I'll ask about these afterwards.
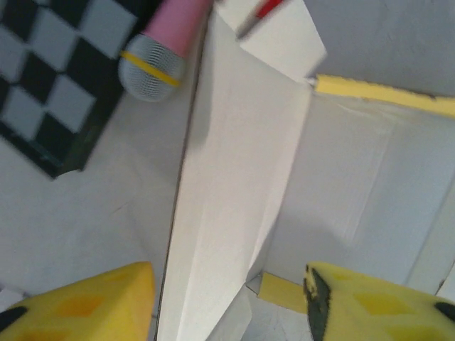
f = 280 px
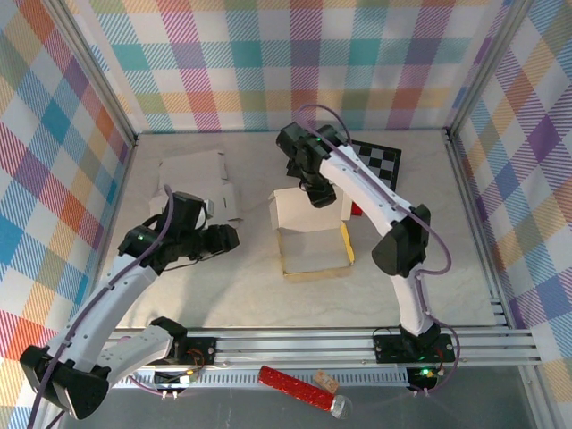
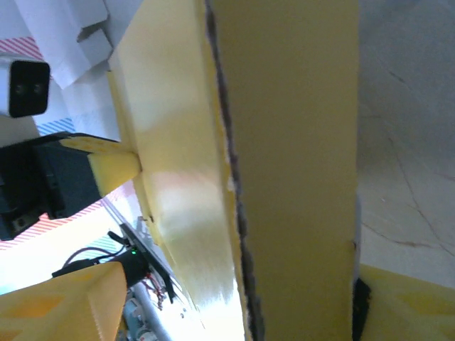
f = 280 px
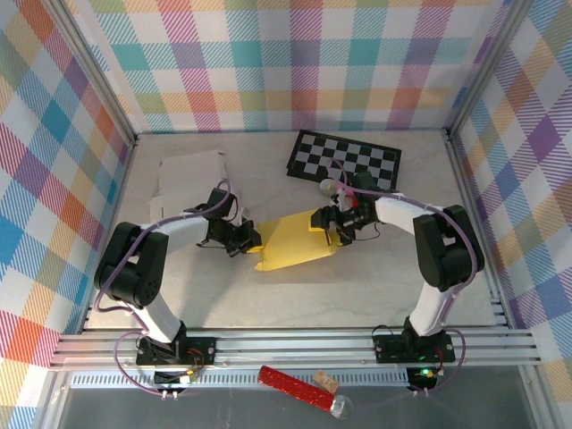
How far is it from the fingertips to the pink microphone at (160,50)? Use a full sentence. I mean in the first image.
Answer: The distance separating the pink microphone at (160,50) from the fingertips is 7.6 inches.
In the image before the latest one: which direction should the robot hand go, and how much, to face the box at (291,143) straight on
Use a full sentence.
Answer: You point straight at the box at (291,143) after moving 0.4 inches to the right and 2.1 inches up.
